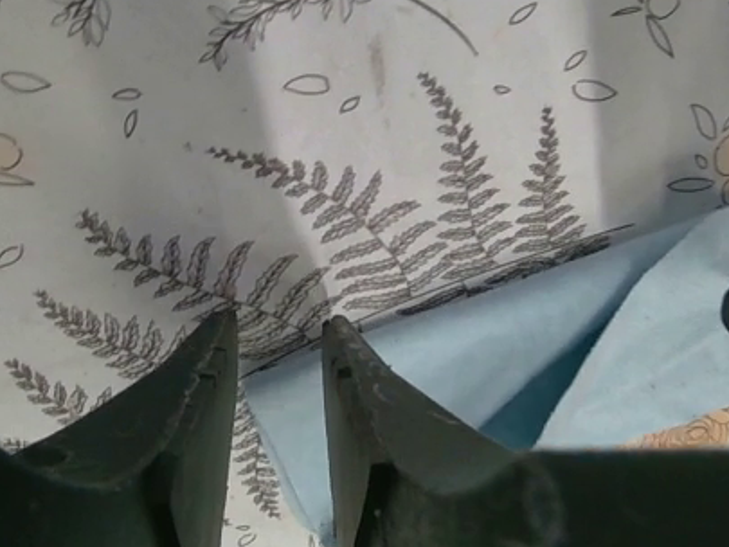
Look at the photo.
Quick sanity check: is the light blue cloth at pixel [621, 326] closer than 1.8 in to the end effector tips?
(a) Yes
(b) No
Answer:
(b) No
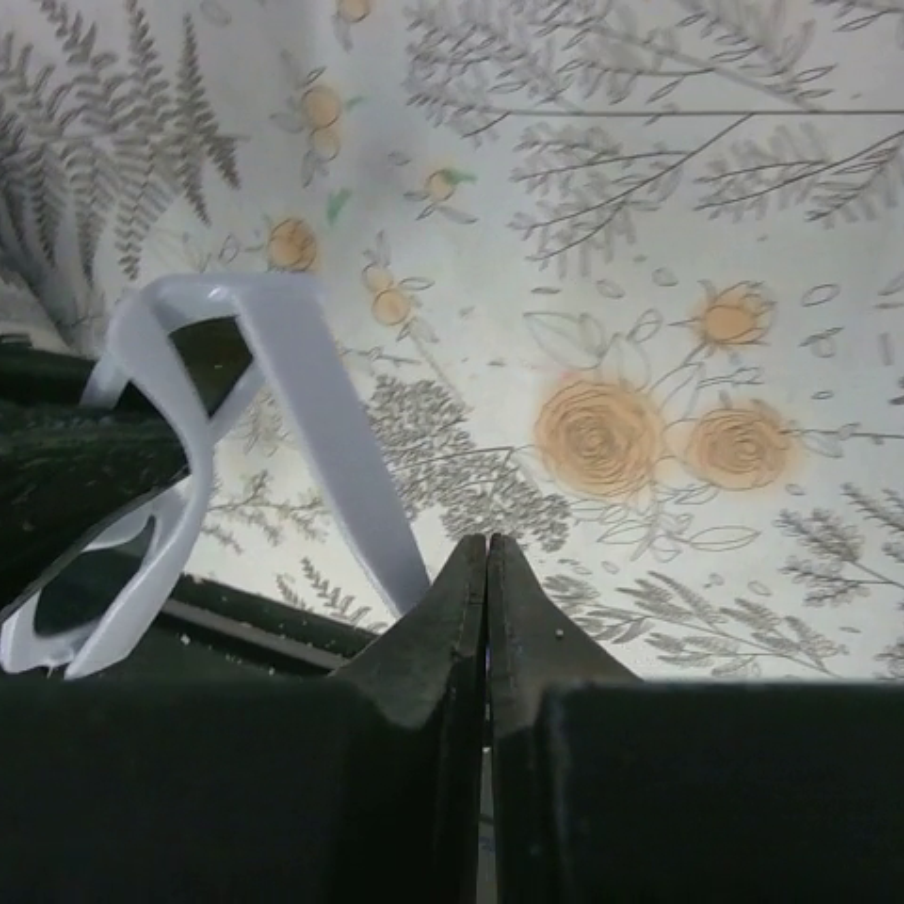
Quick sanity check: is the cloth at pixel [705, 309] closer than 3 in to the end effector tips?
(a) Yes
(b) No
Answer:
(b) No
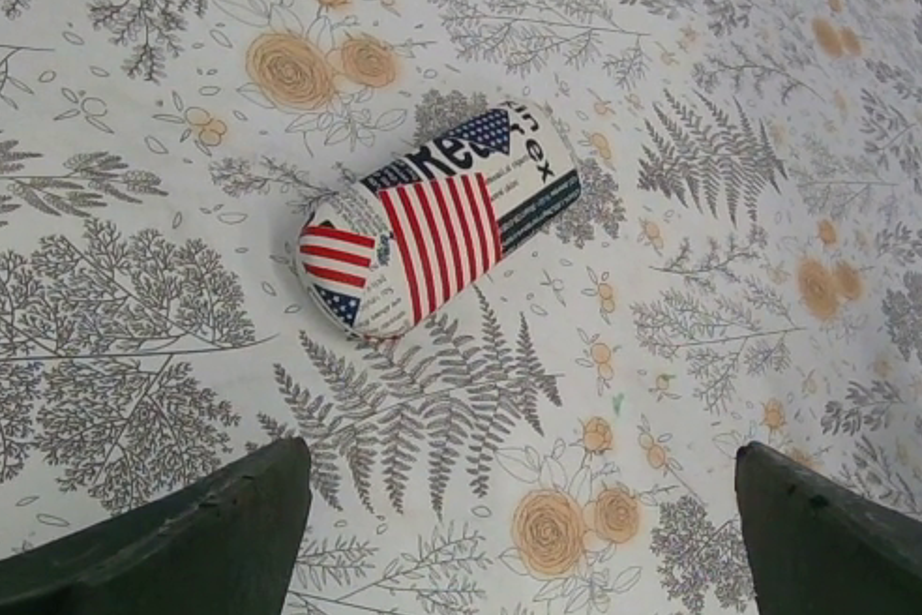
Quick sanity check: is the cloth at pixel [784, 267] closer than 8 in to the end effector tips?
(a) Yes
(b) No
Answer:
(b) No
